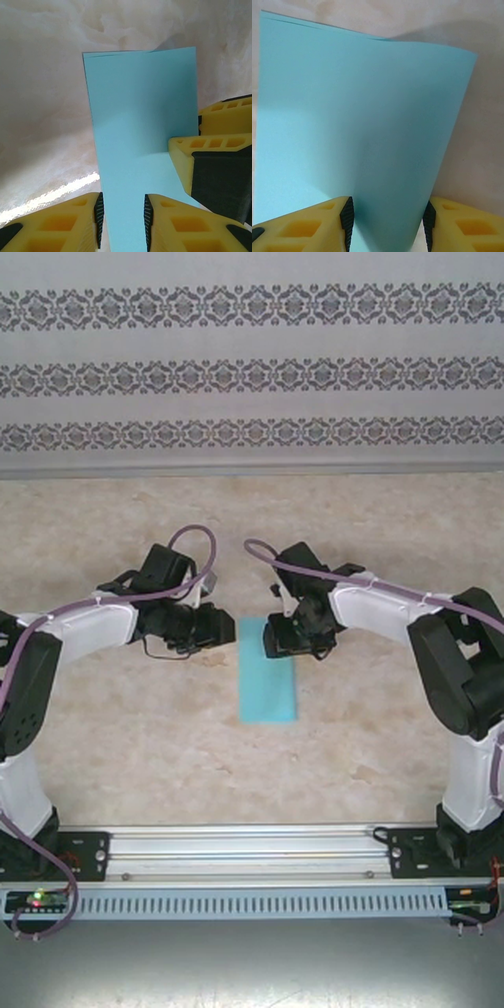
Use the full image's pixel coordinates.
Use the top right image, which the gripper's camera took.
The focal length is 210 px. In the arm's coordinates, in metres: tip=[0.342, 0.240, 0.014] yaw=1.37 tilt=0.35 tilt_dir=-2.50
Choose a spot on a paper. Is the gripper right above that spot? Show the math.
Paper: at (356, 120)
Going straight down, the gripper lands at: (390, 202)
Offset right in the image ~ -0.016 m
Offset up in the image ~ 0.038 m
Image right, in the arm's axes = (cos(yaw), sin(yaw)) = (cos(1.37), sin(1.37)) = (0.199, 0.980)
Image up, in the arm's axes = (-sin(yaw), cos(yaw)) = (-0.980, 0.199)
Move = offset right * image right + offset up * image up = -0.016 * (0.199, 0.980) + 0.038 * (-0.980, 0.199) = (-0.040, -0.008) m
Target = tip + move = (0.342, 0.240) + (-0.040, -0.008) = (0.302, 0.232) m
Distance to move = sqrt((-0.040)**2 + (-0.008)**2) = 0.041 m
Lined up (within 0.02 m)? 0.041 >= 0.02, so no
